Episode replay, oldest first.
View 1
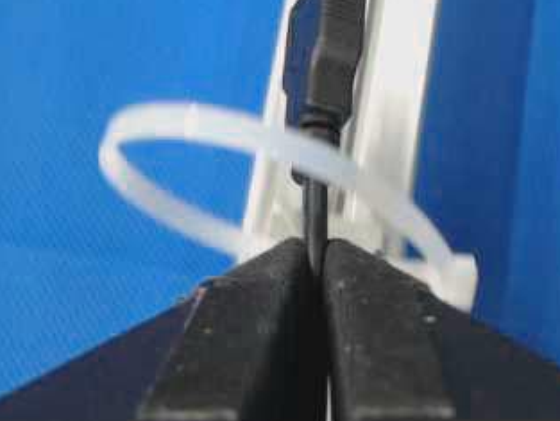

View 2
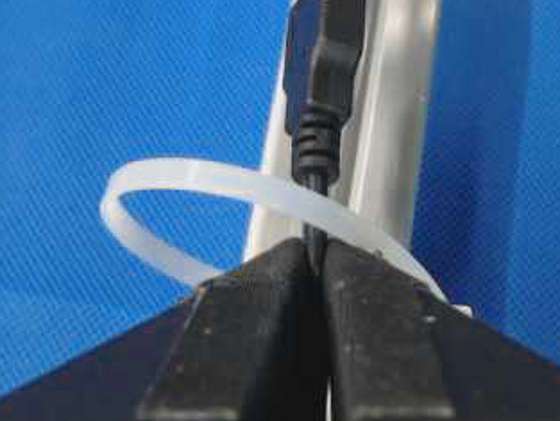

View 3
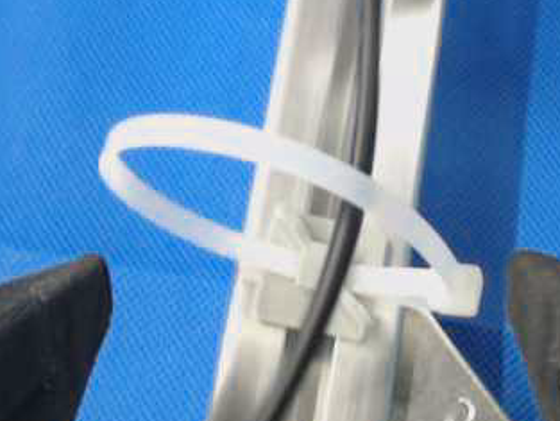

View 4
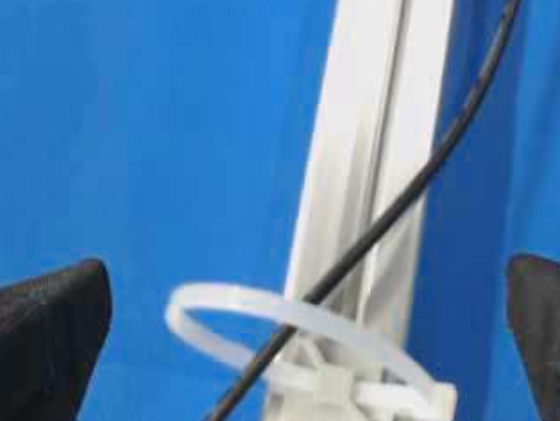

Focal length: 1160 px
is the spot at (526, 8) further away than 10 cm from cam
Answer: Yep.
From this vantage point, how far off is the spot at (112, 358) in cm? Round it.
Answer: About 29 cm from the camera.
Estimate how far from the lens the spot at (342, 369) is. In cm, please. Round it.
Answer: 25 cm from the camera.
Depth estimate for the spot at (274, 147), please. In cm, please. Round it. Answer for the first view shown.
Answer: Its depth is about 17 cm.
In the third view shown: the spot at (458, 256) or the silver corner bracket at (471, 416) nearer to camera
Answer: The silver corner bracket at (471, 416) is closest.
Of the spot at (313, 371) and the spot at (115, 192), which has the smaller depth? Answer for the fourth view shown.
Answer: Going with the spot at (313, 371).
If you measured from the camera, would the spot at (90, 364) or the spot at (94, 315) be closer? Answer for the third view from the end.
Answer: The spot at (90, 364) is nearer.
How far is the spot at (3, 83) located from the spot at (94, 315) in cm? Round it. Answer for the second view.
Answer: My estimate is 6 cm.
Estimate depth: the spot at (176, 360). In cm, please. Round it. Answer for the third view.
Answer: About 22 cm from the camera.
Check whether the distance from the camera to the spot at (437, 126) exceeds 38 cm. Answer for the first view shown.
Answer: Nope.
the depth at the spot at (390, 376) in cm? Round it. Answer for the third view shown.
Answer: About 19 cm from the camera.
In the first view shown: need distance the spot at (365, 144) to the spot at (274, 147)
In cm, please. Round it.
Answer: ~5 cm
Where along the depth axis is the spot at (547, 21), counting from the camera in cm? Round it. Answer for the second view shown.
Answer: Somewhere near 26 cm.
